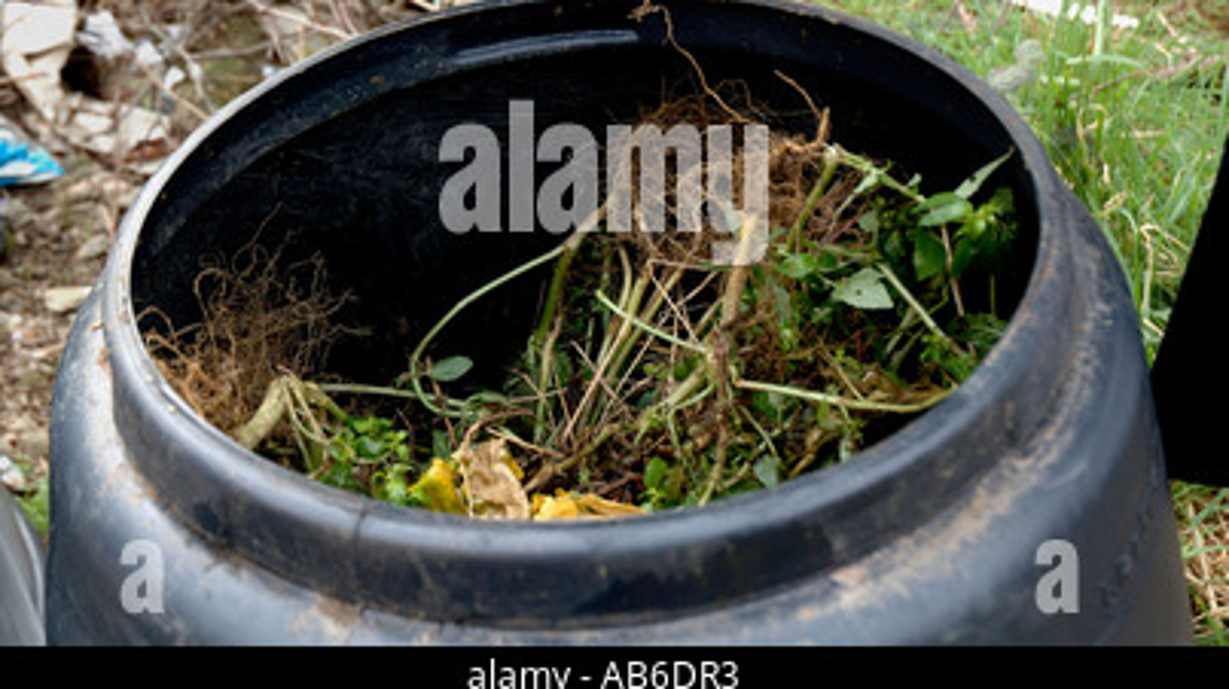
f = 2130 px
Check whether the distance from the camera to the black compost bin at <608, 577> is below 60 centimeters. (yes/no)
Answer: no
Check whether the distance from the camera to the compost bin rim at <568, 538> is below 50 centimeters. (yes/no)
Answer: no
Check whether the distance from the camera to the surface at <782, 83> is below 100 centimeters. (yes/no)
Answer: no
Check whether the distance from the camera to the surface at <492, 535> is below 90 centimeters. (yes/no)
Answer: no
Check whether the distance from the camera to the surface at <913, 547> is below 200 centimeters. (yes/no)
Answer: yes
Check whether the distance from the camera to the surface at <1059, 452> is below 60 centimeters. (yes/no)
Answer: no
